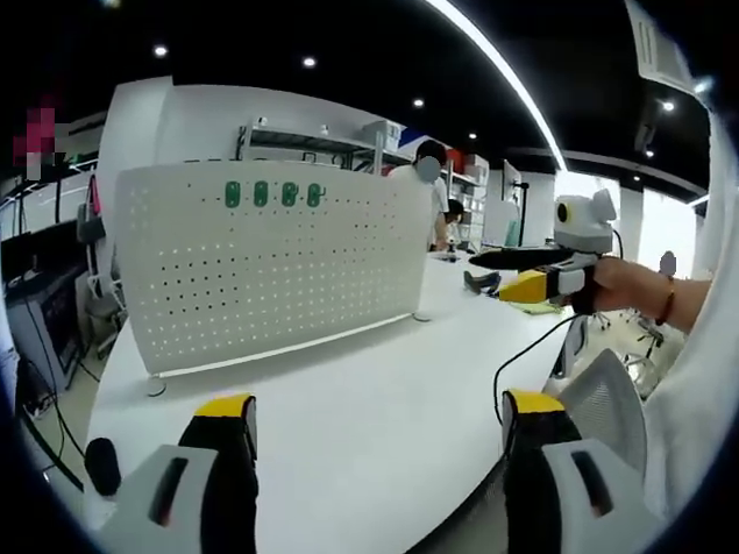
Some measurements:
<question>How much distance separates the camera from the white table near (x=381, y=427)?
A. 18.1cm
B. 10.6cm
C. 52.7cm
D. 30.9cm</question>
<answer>D. 30.9cm</answer>
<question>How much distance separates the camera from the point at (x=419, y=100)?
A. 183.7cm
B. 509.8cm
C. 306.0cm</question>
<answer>C. 306.0cm</answer>
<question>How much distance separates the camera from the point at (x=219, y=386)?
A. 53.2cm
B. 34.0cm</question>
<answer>B. 34.0cm</answer>
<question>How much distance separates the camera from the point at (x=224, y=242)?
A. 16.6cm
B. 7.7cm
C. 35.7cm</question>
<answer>C. 35.7cm</answer>
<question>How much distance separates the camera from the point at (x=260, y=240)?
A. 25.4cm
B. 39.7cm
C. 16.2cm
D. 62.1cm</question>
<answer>B. 39.7cm</answer>
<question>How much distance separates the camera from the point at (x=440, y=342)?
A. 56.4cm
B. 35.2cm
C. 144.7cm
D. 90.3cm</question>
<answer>A. 56.4cm</answer>
